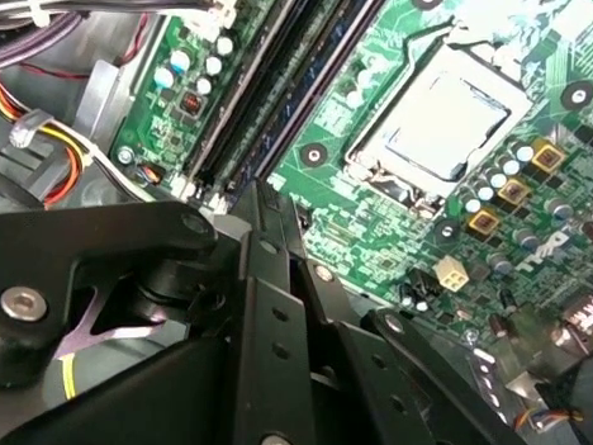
Is the processor socket @ column 452, row 109 more than 3 cm wide, edge to edge?
yes
What's the camera's distance to the processor socket @ column 452, row 109?
20.1 cm
